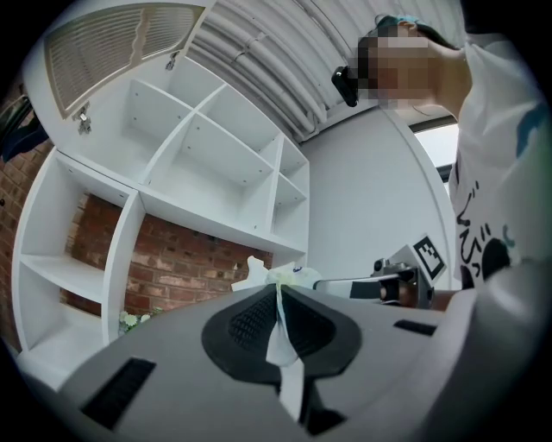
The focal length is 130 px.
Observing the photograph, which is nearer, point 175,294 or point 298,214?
point 175,294

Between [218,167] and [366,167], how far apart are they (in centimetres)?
107.1

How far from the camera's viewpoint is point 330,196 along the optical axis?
1032mm

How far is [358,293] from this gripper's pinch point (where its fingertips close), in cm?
8.8

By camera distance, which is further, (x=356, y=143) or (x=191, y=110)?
(x=356, y=143)

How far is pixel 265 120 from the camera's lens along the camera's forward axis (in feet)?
2.07

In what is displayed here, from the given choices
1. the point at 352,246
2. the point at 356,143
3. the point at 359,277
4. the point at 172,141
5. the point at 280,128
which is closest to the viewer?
the point at 172,141

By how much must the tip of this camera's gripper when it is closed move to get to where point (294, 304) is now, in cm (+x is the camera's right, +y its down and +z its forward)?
(0.6, 0.9, -2.3)

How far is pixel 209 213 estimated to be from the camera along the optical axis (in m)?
0.34

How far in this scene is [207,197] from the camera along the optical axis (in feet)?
1.89

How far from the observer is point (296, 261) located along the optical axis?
2.241 feet

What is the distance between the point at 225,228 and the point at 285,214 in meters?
0.50

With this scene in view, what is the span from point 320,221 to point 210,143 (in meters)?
0.90

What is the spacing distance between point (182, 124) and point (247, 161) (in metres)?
0.30

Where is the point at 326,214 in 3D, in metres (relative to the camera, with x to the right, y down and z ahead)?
(0.406, -0.051, 1.001)

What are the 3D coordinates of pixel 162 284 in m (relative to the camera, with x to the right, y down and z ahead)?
(-0.474, 0.267, 0.412)

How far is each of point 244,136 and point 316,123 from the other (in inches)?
38.16

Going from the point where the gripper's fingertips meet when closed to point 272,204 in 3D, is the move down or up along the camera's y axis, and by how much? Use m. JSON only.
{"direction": "up", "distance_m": 0.122}

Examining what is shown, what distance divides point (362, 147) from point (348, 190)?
1.554 ft

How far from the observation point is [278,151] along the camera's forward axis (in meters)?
0.64

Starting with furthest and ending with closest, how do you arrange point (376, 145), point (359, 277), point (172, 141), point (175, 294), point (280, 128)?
point (280, 128) > point (376, 145) > point (359, 277) > point (175, 294) > point (172, 141)

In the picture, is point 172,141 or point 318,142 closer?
point 172,141

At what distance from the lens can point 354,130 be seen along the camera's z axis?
107.4cm

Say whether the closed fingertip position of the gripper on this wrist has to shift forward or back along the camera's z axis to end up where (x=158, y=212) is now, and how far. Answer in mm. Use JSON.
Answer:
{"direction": "forward", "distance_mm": 239}

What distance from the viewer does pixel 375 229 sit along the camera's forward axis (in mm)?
714

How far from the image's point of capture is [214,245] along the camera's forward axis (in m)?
0.62

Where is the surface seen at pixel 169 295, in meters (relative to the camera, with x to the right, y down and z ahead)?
(-0.455, 0.321, 0.420)
